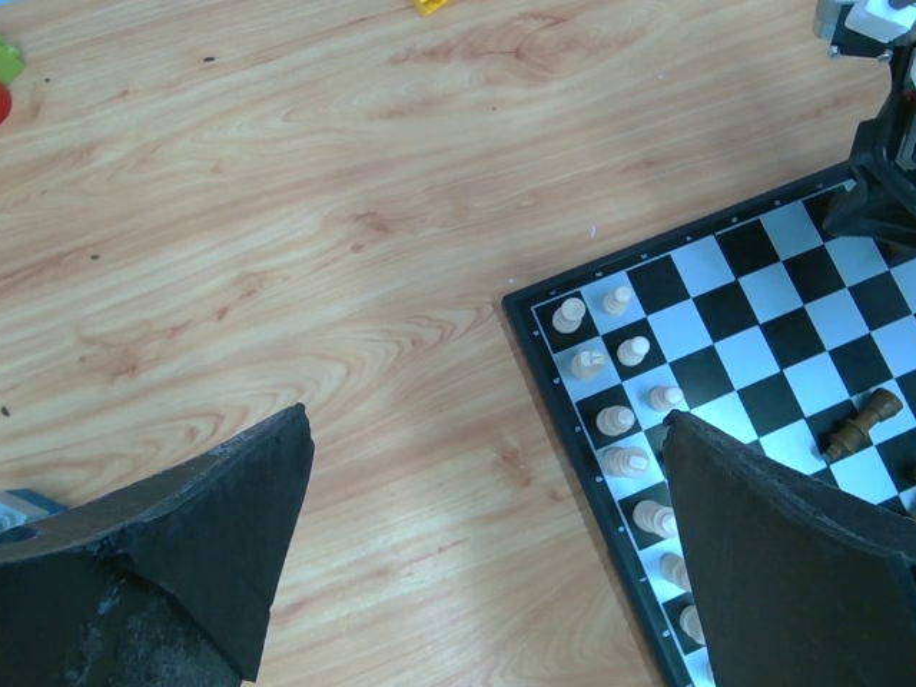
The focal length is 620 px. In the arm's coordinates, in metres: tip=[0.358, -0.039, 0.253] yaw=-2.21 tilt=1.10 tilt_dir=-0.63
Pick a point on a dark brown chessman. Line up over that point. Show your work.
Dark brown chessman: pixel (850, 437)
Going straight down, the gripper lands at: (494, 459)
Offset right in the image ~ 0.209 m
Offset up in the image ~ 0.015 m
Image right, in the arm's axes = (cos(yaw), sin(yaw)) = (cos(-2.21), sin(-2.21)) = (-0.597, -0.803)
Image up, in the arm's axes = (-sin(yaw), cos(yaw)) = (0.803, -0.597)
Move = offset right * image right + offset up * image up = 0.209 * (-0.597, -0.803) + 0.015 * (0.803, -0.597) = (-0.113, -0.177) m
Target = tip + move = (0.358, -0.039) + (-0.113, -0.177) = (0.245, -0.216) m
Length of the move = sqrt((-0.113)**2 + (-0.177)**2) = 0.210 m
Lined up before moving (within 0.02 m)? 0.210 >= 0.02, so no
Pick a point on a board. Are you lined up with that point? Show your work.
Board: pixel (792, 318)
Going straight down, the gripper lands at: (494, 459)
Offset right in the image ~ 0.186 m
Offset up in the image ~ 0.090 m
Image right, in the arm's axes = (cos(yaw), sin(yaw)) = (cos(-2.21), sin(-2.21)) = (-0.597, -0.803)
Image up, in the arm's axes = (-sin(yaw), cos(yaw)) = (0.803, -0.597)
Move = offset right * image right + offset up * image up = 0.186 * (-0.597, -0.803) + 0.090 * (0.803, -0.597) = (-0.039, -0.203) m
Target = tip + move = (0.358, -0.039) + (-0.039, -0.203) = (0.319, -0.242) m
Length of the move = sqrt((-0.039)**2 + (-0.203)**2) = 0.207 m
Lined up (within 0.02 m)? 0.207 >= 0.02, so no
